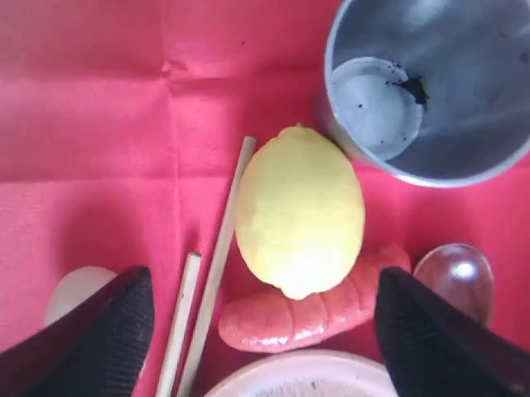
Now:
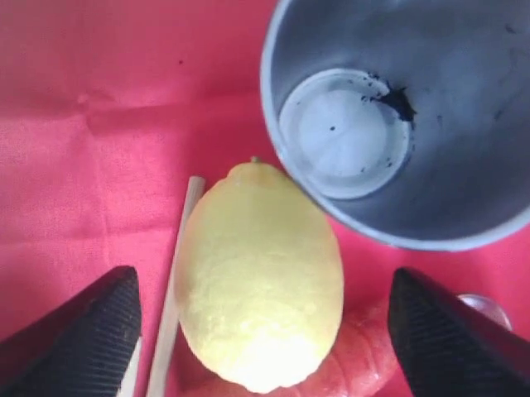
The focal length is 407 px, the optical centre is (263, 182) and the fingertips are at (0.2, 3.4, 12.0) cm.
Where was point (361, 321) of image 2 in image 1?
[374, 257]
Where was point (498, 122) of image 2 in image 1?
[490, 107]
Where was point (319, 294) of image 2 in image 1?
[346, 223]
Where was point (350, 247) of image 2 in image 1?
[371, 197]
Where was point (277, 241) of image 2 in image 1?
[318, 183]
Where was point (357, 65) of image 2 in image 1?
[384, 56]
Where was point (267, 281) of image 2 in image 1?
[310, 210]
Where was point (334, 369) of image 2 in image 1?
[351, 289]
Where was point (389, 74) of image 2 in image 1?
[410, 64]
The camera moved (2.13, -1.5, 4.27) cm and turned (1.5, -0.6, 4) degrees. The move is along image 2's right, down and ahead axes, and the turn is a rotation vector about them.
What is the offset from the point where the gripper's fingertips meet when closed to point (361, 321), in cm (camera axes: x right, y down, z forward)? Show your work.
Same point in image 1: (374, 257)
Lens distortion: small
With the camera's turn undone = (374, 257) rotated by (-1.5, 0.6, -4) degrees = (385, 260)
Shift in y = 260 − 321 = -61 px
Pixels from centre = 260 − 182 = 78 px
Depth = (focal length × move down − pixels from centre × move ahead) / shift = (407 × (-1.5) − 78 × 4.27) / (-61) = (-610.5 − 333.06) / (-61) = -943.56 / (-61) = 15.5 cm
Right of the camera = (x − centre x) × depth / focal length = (361 − 263) × 15.5 / 407 = 3.7 cm
Down from the camera = (y − centre y) × depth / focal length = (321 − 182) × 15.5 / 407 = 5.3 cm
From the fingertips = (right, down, depth) − fingertips = (3.7, 5.3, 15.5) − (0.2, 3.4, 12.0) = (3.5, 1.9, 3.5) cm
Would the fingertips close on that exact spot? no
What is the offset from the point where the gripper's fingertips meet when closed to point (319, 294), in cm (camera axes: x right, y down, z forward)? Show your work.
Same point in image 1: (346, 223)
Lens distortion: small
With the camera's turn undone = (346, 223) rotated by (-1.5, 0.6, -4) degrees = (354, 228)
Shift in y = 228 − 294 = -66 px
Pixels from centre = 228 − 182 = 46 px
Depth = (focal length × move down − pixels from centre × move ahead) / shift = (407 × (-1.5) − 46 × 4.27) / (-66) = (-610.5 − 196.42) / (-66) = -806.92 / (-66) = 12.2 cm
Right of the camera = (x − centre x) × depth / focal length = (319 − 263) × 12.2 / 407 = 1.7 cm
Down from the camera = (y − centre y) × depth / focal length = (294 − 182) × 12.2 / 407 = 3.4 cm
From the fingertips = (right, down, depth) − fingertips = (1.7, 3.4, 12.2) − (0.2, 3.4, 12.0) = (1.5, 0.0, 0.2) cm
Would the fingertips close on that exact spot? yes
